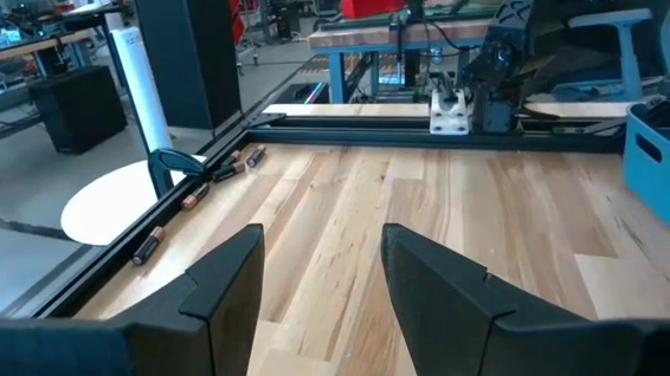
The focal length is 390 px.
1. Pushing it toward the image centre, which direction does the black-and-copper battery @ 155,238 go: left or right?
right
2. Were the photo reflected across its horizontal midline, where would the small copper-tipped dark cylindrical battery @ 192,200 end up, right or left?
left
